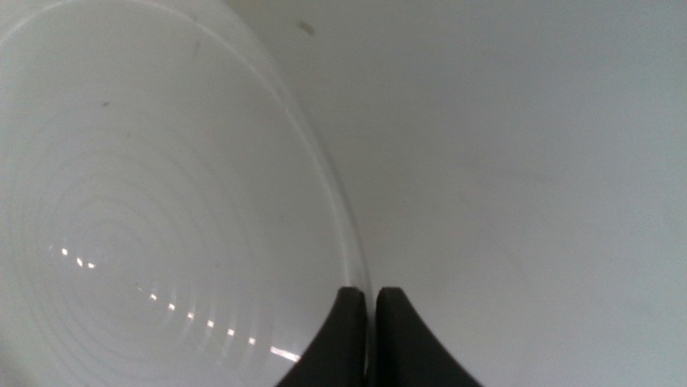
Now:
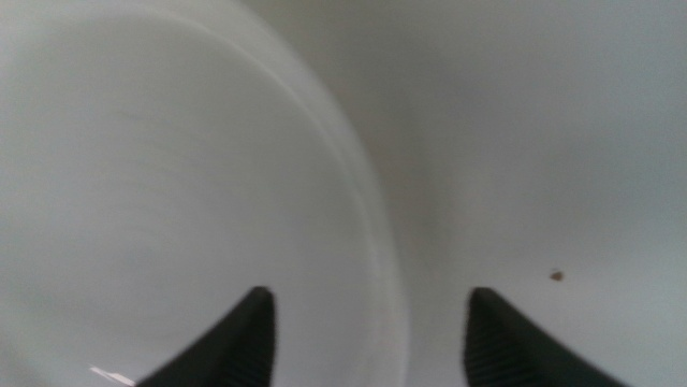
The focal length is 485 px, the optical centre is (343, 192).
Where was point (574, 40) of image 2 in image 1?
out of view
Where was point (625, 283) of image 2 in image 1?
[400, 43]
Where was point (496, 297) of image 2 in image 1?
on the gripper
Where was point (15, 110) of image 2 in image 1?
out of view
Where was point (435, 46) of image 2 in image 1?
out of view
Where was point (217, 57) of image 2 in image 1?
out of view
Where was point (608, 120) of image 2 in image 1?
out of view
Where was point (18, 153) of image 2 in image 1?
out of view
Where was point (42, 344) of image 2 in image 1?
out of view
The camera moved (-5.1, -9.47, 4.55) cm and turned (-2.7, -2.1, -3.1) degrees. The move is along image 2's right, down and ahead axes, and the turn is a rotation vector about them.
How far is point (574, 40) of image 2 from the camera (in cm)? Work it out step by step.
Match in image 1: out of view, so can't triangulate
Estimated depth ≈ 14.0 cm
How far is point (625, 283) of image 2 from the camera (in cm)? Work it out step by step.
Match in image 1: (400, 43)
Lens distortion: small
Corrected for the turn = (400, 43) rotated by (2.7, 2.1, 3.1) degrees = (428, 21)
Shift in y = 21 - 283 = -262 px
Pixels from centre = 21 - 192 = -171 px
Depth = (focal length * move down - pixels from centre * move ahead) / shift = (485 * (-9.47) - (-171) * 4.55) / (-262) = (-4592.95 - (-778.05)) / (-262) = -3814.9 / (-262) = 14.6 cm
